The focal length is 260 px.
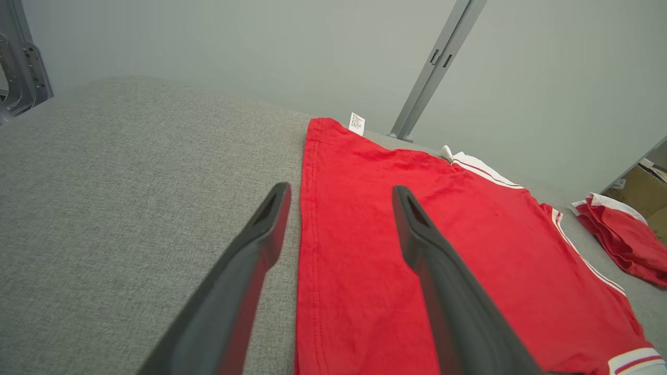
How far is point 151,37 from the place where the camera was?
0.548m

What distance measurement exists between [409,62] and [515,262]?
530 millimetres

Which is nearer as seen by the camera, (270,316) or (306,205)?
(270,316)

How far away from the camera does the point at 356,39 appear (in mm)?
596

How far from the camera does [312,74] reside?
64.1 cm

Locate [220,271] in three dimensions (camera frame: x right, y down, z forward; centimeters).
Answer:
(-3.0, 2.5, 6.9)

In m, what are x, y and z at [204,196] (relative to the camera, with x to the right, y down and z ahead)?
(-0.114, 0.014, 0.228)

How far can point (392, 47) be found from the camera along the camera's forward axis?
24.21 inches

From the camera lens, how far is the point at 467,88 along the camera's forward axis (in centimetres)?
68.8

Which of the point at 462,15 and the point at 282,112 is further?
the point at 462,15

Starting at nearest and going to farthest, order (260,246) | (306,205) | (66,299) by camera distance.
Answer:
(260,246)
(66,299)
(306,205)

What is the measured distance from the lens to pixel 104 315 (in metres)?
0.147

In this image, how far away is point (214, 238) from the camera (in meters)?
0.203

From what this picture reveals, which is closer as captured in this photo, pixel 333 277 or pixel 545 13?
pixel 333 277

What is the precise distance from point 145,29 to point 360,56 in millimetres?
486

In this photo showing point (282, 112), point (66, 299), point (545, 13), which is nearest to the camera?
point (66, 299)

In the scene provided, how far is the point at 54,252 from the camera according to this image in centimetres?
16.0

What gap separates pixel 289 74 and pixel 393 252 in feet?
1.783

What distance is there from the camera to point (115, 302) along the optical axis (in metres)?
0.153

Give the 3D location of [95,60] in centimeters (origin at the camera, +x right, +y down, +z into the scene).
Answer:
(-55.3, -28.5, 56.8)

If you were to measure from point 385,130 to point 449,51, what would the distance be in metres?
0.259

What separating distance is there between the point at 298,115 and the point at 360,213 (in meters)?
0.218

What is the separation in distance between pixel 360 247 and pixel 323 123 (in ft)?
0.586
